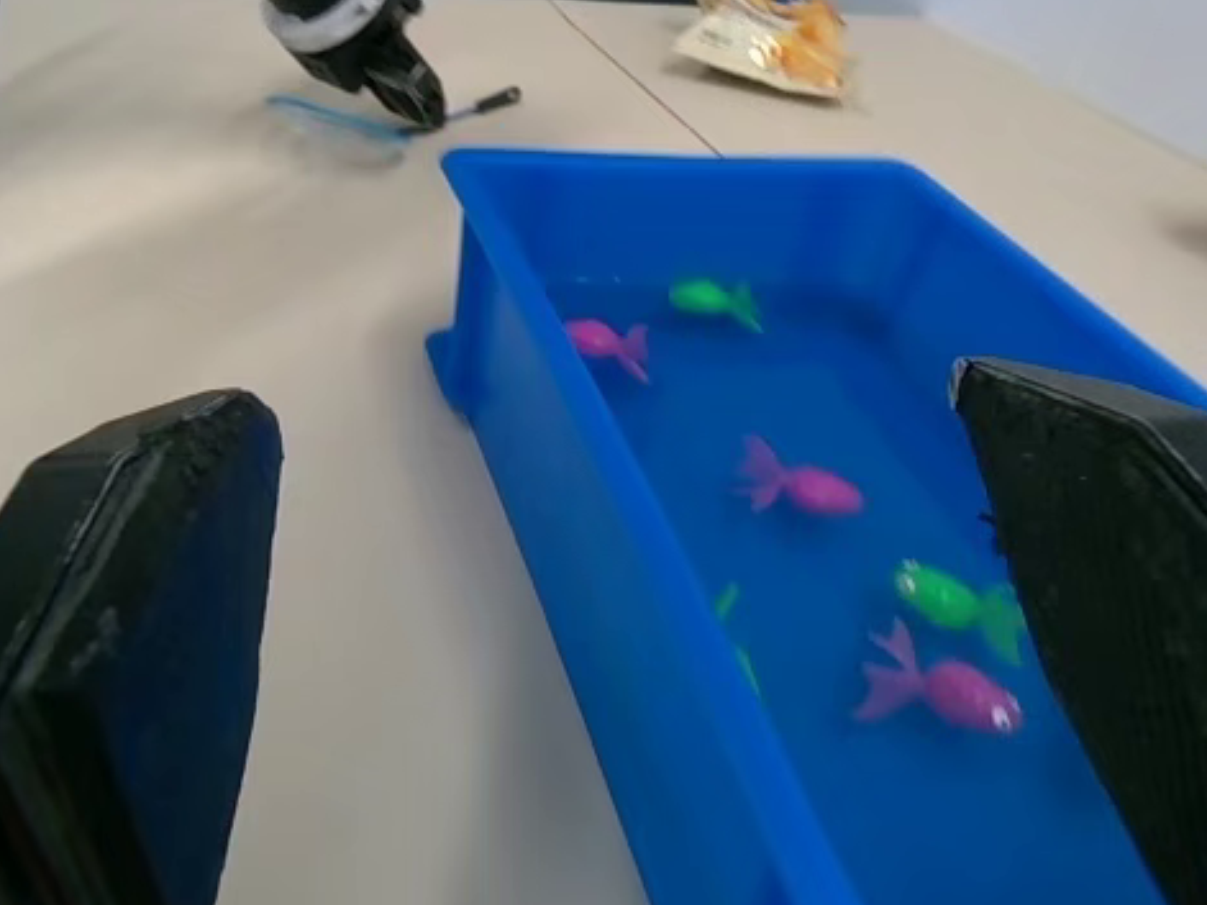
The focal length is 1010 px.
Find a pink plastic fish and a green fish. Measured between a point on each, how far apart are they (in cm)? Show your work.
Pink plastic fish: at (816, 490), depth ≈ 31.8 cm
Green fish: at (690, 296), depth ≈ 37.8 cm
Gap across the image ≈ 7.3 cm
Depth gap = 37.8 − 31.8 = 6.0 cm
Distance = √(gap across the image² + depth gap²) = √(7.3² + 6.0²) = 9.4 cm
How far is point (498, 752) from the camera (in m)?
0.242
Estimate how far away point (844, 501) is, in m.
0.318
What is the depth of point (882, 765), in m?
0.246
